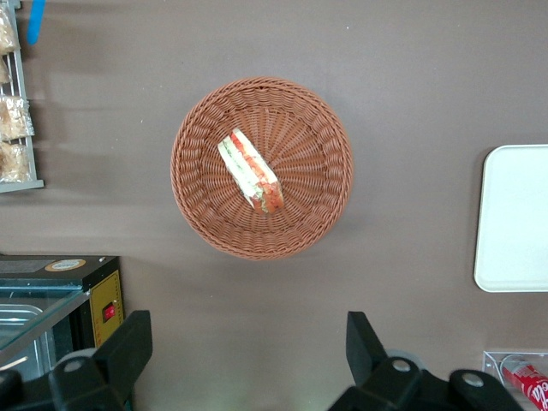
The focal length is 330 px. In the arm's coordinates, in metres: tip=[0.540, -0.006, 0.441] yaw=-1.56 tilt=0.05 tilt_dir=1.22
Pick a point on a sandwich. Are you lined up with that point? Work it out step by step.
Sandwich: pixel (251, 171)
Spot straight below the gripper: (278, 208)
Error right in the image ≈ -0.036 m
Error up in the image ≈ 0.059 m
Image right, in the arm's axes = (cos(yaw), sin(yaw)) = (cos(-1.56), sin(-1.56)) = (0.011, -1.000)
Image up, in the arm's axes = (-sin(yaw), cos(yaw)) = (1.000, 0.011)
Move = error right * image right + error up * image up = -0.036 * (0.011, -1.000) + 0.059 * (1.000, 0.011) = (0.059, 0.037) m
Goal = tip + move = (0.540, -0.006) + (0.059, 0.037) = (0.599, 0.031) m
Distance to move = sqrt(0.059^2 + 0.037^2) = 0.070 m
Lined up (within 0.02 m)? 0.070 >= 0.02, so no
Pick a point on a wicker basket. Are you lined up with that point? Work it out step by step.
Wicker basket: pixel (324, 215)
Spot straight below the gripper: (278, 208)
Error right in the image ≈ 0.077 m
Error up in the image ≈ -0.016 m
Image right, in the arm's axes = (cos(yaw), sin(yaw)) = (cos(-1.56), sin(-1.56)) = (0.011, -1.000)
Image up, in the arm's axes = (-sin(yaw), cos(yaw)) = (1.000, 0.011)
Move = error right * image right + error up * image up = 0.077 * (0.011, -1.000) + (-0.016) * (1.000, 0.011) = (-0.015, -0.077) m
Goal = tip + move = (0.540, -0.006) + (-0.015, -0.077) = (0.525, -0.083) m
Distance to move = sqrt((-0.015)^2 + (-0.077)^2) = 0.078 m
Lined up (within 0.02 m)? 0.078 >= 0.02, so no
